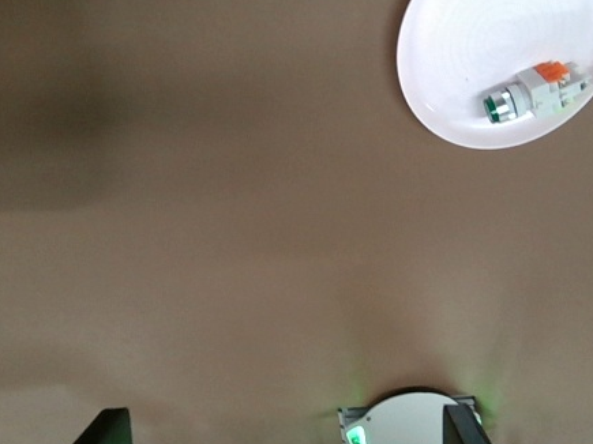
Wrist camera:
Between point [325, 130] and point [540, 416], the object deeper in the scene is point [540, 416].
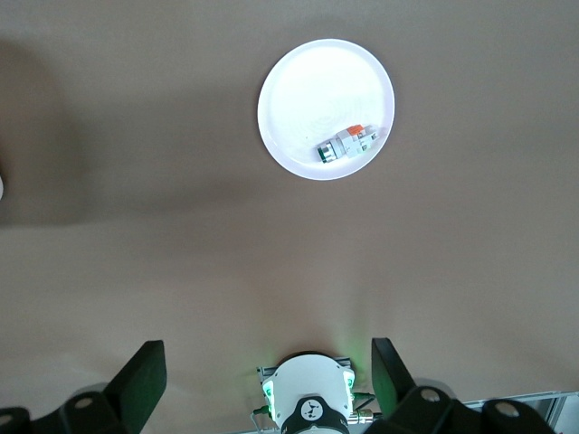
Between point [254, 269] and point [357, 70], the object deeper in the scene is point [254, 269].
